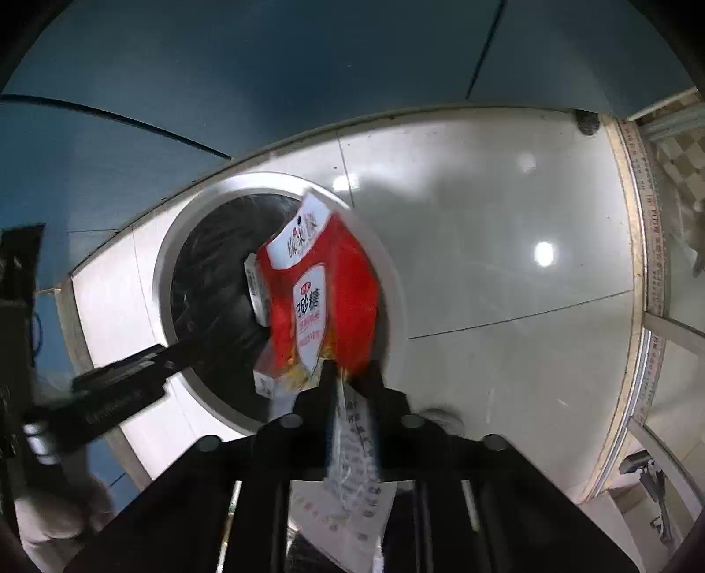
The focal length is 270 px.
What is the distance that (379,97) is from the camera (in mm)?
257

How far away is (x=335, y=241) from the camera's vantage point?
0.150m

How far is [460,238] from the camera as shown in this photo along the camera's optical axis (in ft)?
1.306

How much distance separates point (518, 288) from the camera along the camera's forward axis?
0.394 metres

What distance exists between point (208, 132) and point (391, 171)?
0.276 metres

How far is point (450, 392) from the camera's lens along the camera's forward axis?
0.448 metres

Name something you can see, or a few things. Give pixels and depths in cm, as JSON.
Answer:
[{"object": "bin", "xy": [176, 247], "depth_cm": 22.7}]

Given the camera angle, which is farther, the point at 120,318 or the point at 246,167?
the point at 120,318

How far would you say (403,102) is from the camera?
276mm

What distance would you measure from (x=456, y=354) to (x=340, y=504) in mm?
379

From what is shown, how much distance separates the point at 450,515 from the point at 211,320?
0.333m

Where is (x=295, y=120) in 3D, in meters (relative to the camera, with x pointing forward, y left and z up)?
(0.281, 0.064, 0.220)

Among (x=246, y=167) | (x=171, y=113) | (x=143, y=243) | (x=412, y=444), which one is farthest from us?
(x=143, y=243)

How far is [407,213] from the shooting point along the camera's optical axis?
40.6 cm

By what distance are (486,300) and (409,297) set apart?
0.426ft

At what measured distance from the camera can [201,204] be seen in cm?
19.8

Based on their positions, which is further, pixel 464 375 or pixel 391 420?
pixel 464 375

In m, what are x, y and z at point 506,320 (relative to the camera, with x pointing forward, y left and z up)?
(0.408, -0.267, -0.034)
